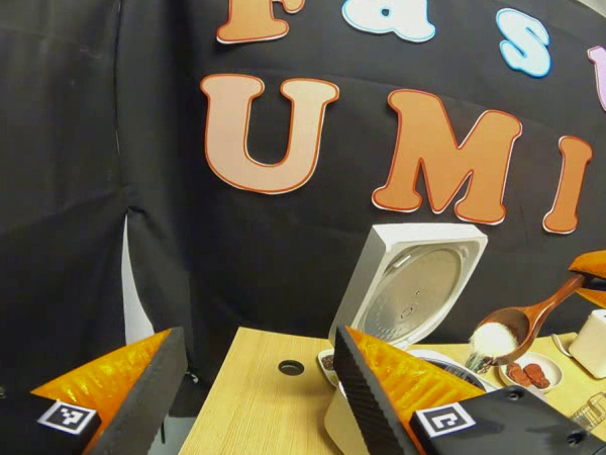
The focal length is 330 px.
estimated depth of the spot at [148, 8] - 63.5 centimeters
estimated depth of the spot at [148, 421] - 8.8 centimeters
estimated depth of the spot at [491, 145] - 66.4 centimeters
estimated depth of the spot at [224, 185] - 79.4 centimeters
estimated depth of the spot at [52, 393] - 7.2 centimeters
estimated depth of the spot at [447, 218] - 72.6 centimeters
